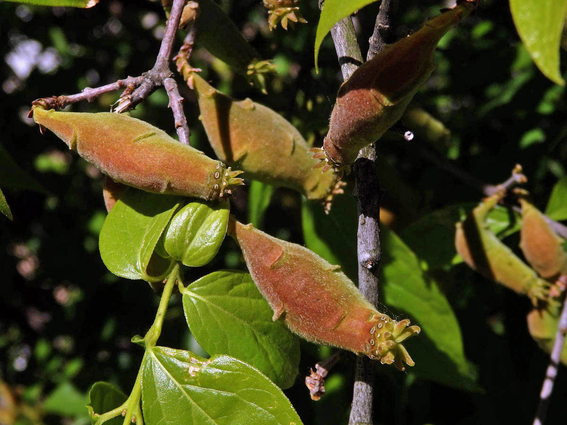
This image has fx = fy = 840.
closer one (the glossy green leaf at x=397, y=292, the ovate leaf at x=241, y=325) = the ovate leaf
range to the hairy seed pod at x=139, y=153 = 15.3 centimetres
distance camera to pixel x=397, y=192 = 21.6 centimetres
